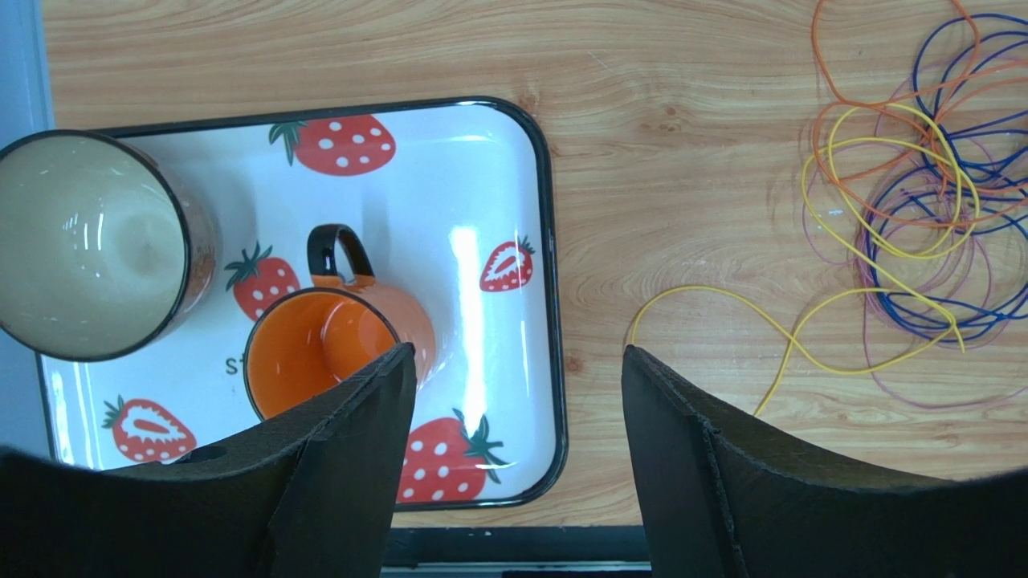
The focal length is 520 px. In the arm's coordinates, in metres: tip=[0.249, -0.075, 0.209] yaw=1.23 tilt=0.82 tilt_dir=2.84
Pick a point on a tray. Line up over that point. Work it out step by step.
Tray: at (440, 197)
Spot straight below the gripper: (533, 306)
Offset right in the image ~ -0.062 m
Offset up in the image ~ 0.071 m
Image right, in the arm's axes = (cos(yaw), sin(yaw)) = (cos(1.23), sin(1.23)) = (0.334, 0.942)
Image up, in the arm's axes = (-sin(yaw), cos(yaw)) = (-0.942, 0.334)
Move = offset right * image right + offset up * image up = -0.062 * (0.334, 0.942) + 0.071 * (-0.942, 0.334) = (-0.088, -0.035) m
Target = tip + move = (0.249, -0.075) + (-0.088, -0.035) = (0.161, -0.110) m
Distance to move = sqrt((-0.088)**2 + (-0.035)**2) = 0.095 m
Already lined up (within 0.02 m)? 0.095 >= 0.02, so no
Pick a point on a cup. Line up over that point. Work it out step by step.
Cup: at (108, 242)
Spot straight below the gripper: (533, 306)
Offset right in the image ~ -0.277 m
Offset up in the image ~ 0.040 m
Image right, in the arm's axes = (cos(yaw), sin(yaw)) = (cos(1.23), sin(1.23)) = (0.334, 0.942)
Image up, in the arm's axes = (-sin(yaw), cos(yaw)) = (-0.942, 0.334)
Move = offset right * image right + offset up * image up = -0.277 * (0.334, 0.942) + 0.040 * (-0.942, 0.334) = (-0.130, -0.248) m
Target = tip + move = (0.249, -0.075) + (-0.130, -0.248) = (0.119, -0.323) m
Distance to move = sqrt((-0.130)**2 + (-0.248)**2) = 0.280 m
Already lined up (within 0.02 m)? 0.280 >= 0.02, so no
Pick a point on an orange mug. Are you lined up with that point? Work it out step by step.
Orange mug: at (337, 322)
Spot straight below the gripper: (533, 306)
Offset right in the image ~ -0.129 m
Offset up in the image ~ -0.012 m
Image right, in the arm's axes = (cos(yaw), sin(yaw)) = (cos(1.23), sin(1.23)) = (0.334, 0.942)
Image up, in the arm's axes = (-sin(yaw), cos(yaw)) = (-0.942, 0.334)
Move = offset right * image right + offset up * image up = -0.129 * (0.334, 0.942) + (-0.012) * (-0.942, 0.334) = (-0.032, -0.126) m
Target = tip + move = (0.249, -0.075) + (-0.032, -0.126) = (0.217, -0.201) m
Distance to move = sqrt((-0.032)**2 + (-0.126)**2) = 0.130 m
Lined up (within 0.02 m)? 0.130 >= 0.02, so no
